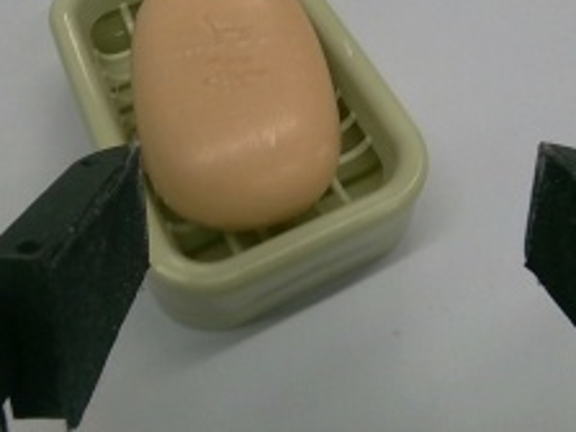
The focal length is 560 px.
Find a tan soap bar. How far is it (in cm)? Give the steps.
Pixel: (235, 91)
Edges: (137, 114), (329, 79)
Size in the image = sqrt((329 - 137)**2 + (114 - 79)**2) = 195 px
Real size ~ 5.5 cm
Distance = focal length * real size / size in the image = 560 * 5.5 / 195 = 15.8 cm
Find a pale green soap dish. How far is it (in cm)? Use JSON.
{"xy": [227, 276], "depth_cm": 13.7}
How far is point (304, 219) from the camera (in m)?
0.158
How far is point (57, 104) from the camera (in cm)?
19.9
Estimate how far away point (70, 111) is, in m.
0.198
